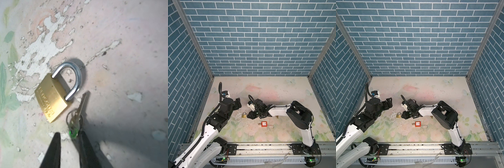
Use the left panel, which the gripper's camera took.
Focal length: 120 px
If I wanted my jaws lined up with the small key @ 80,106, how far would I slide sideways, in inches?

0.4 in to the right

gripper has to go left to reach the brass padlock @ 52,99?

yep

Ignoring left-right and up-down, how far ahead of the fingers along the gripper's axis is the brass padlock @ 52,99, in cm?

2.2 cm

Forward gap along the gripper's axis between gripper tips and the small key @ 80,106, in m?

0.014 m

